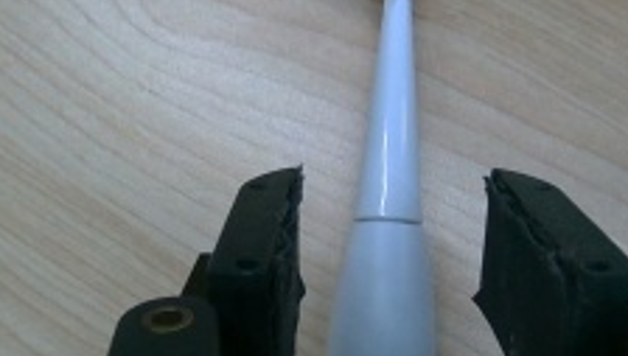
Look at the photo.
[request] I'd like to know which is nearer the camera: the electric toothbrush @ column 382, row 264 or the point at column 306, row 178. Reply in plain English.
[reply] Of the electric toothbrush @ column 382, row 264 and the point at column 306, row 178, the camera is closer to the electric toothbrush @ column 382, row 264.
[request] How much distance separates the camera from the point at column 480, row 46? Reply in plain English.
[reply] Looking through the camera, the point at column 480, row 46 is about 15.5cm away.
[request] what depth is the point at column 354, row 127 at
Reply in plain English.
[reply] The depth of the point at column 354, row 127 is 15.5cm.
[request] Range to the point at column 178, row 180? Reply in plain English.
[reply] From the viewpoint of this photo, the point at column 178, row 180 is 15.7cm away.
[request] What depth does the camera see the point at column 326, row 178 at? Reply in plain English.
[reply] The picture puts the point at column 326, row 178 at a depth of 15.3cm.
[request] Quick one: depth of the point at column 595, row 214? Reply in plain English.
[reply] The depth of the point at column 595, row 214 is 14.5cm.
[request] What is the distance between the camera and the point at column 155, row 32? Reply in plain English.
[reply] Measured from the camera, the point at column 155, row 32 is 16.5cm away.
